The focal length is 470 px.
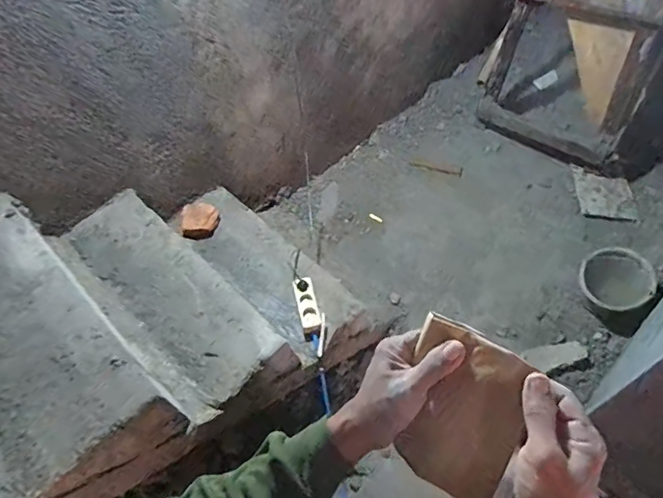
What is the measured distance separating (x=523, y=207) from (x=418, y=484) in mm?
1177

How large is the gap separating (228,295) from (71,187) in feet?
1.764

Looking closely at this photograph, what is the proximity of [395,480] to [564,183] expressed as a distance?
139.9cm

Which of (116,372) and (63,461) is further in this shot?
(116,372)

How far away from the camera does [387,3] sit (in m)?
1.854

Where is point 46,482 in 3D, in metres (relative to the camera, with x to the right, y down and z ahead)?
(-0.452, 0.371, 0.766)

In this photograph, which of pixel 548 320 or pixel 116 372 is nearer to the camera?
pixel 116 372

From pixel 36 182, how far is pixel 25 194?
4.4cm

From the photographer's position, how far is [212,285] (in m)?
1.231

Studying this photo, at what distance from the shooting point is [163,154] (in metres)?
1.430

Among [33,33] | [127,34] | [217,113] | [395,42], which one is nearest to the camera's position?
[33,33]

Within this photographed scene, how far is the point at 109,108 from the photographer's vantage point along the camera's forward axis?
1245mm

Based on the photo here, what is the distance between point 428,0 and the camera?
2.005 meters

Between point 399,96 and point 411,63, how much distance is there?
0.155 metres

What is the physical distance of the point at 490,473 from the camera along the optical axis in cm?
38.8

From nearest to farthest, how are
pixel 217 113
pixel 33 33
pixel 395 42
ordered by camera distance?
pixel 33 33, pixel 217 113, pixel 395 42

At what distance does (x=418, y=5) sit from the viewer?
6.523ft

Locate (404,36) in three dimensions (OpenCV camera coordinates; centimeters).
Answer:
(32.2, -93.9, 204.6)

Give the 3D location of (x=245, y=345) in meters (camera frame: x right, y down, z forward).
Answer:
(-0.202, 0.227, 1.116)

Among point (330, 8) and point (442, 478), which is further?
point (330, 8)

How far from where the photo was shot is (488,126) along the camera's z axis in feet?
7.211

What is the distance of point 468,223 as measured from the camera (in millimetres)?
1961

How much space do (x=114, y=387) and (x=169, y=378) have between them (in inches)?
8.77
